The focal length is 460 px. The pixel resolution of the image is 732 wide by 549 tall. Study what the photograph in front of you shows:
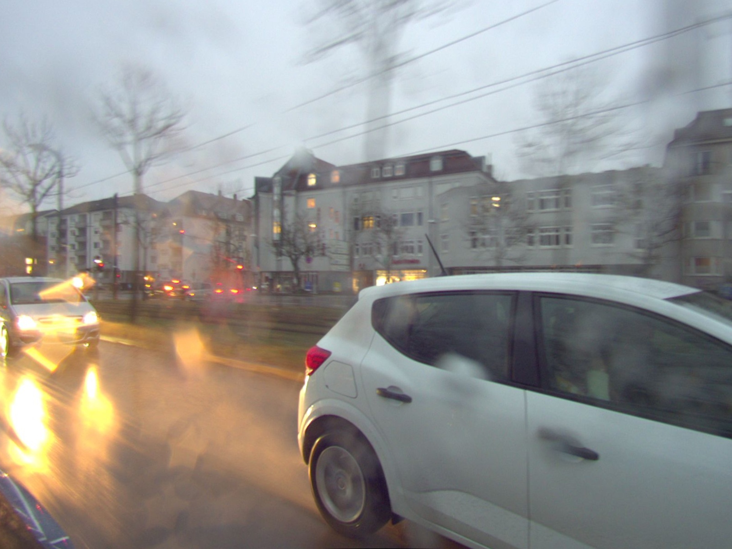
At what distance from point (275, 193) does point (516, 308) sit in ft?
210

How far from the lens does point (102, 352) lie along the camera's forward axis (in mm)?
10597

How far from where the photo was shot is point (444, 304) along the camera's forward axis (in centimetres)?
254

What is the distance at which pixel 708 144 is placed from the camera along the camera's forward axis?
407 centimetres

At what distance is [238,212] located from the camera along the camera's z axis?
2742 centimetres

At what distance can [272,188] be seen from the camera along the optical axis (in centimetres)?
6385

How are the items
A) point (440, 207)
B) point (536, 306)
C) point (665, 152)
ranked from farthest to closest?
point (440, 207), point (665, 152), point (536, 306)

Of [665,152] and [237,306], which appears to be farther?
[237,306]

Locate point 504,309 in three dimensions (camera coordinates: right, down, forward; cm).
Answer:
(66, 16, 214)

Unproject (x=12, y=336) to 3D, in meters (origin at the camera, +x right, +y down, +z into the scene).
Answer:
(-7.57, 1.28, 10.12)

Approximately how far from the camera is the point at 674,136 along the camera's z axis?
418cm

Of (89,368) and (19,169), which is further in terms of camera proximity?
(19,169)

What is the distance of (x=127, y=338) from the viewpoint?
36.8 ft

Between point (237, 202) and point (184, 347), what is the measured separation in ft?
63.0

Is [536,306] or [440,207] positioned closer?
[536,306]

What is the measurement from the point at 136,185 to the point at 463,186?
42221mm

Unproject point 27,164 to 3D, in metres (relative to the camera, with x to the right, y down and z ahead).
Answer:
(-14.26, -4.53, 19.90)

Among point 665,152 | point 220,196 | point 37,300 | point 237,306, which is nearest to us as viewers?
point 665,152

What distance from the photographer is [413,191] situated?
179 feet

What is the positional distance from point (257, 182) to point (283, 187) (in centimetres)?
501

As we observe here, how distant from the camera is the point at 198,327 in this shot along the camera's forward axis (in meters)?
13.6

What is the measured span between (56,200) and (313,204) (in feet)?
152

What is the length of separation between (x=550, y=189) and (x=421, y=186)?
650 inches
